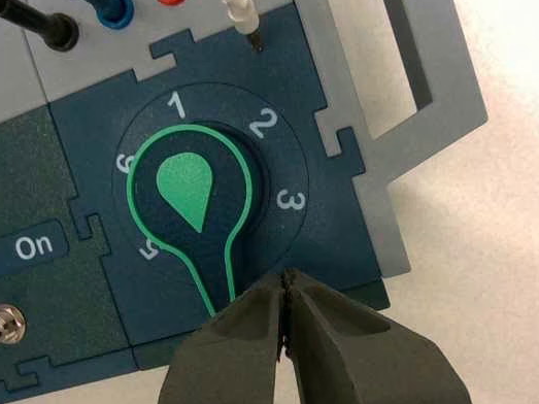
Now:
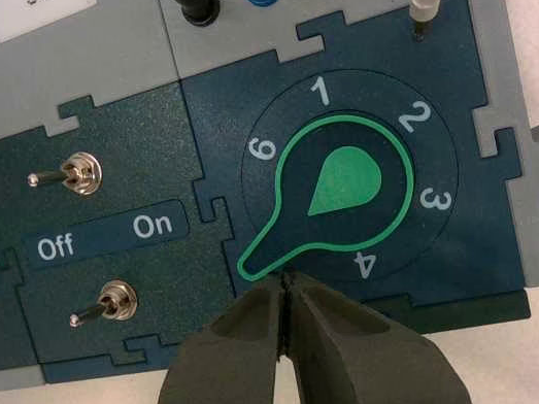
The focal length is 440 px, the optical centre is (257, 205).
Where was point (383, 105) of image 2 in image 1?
[235, 114]
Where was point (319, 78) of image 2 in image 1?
[175, 93]
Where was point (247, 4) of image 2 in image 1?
[103, 28]
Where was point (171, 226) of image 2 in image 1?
[51, 245]
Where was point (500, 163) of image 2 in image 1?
[344, 161]
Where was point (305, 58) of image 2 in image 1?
[160, 75]
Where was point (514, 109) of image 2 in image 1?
[351, 110]
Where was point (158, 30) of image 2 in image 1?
[24, 57]
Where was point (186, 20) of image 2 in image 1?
[48, 46]
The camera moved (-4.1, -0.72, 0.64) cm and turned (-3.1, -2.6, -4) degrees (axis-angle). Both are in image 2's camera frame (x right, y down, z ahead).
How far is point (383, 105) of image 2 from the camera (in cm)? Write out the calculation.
In image 1: (235, 114)
Lens distortion: small
Corrected for the turn = (235, 114) rotated by (3.1, 2.6, 4) degrees = (262, 88)
Shift in x = 262 - 383 = -121 px
Pixels from centre = 262 - 257 = 5 px
Depth = (focal length · move right - pixels from centre · move ahead) / shift = (440 · (-4.1) - 5 · 0.64) / (-121) = (-1804 - 3.2) / (-121) = -1807.2 / (-121) = 14.9 cm
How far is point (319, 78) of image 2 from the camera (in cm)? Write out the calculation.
In image 1: (175, 93)
Lens distortion: small
Corrected for the turn = (175, 93) rotated by (3.1, 2.6, 4) degrees = (203, 63)
Shift in x = 203 - 319 = -116 px
Pixels from centre = 203 - 257 = -54 px
Depth = (focal length · move right - pixels from centre · move ahead) / shift = (440 · (-4.1) - (-54) · 0.64) / (-116) = (-1804 - (-34.56)) / (-116) = -1769.44 / (-116) = 15.3 cm
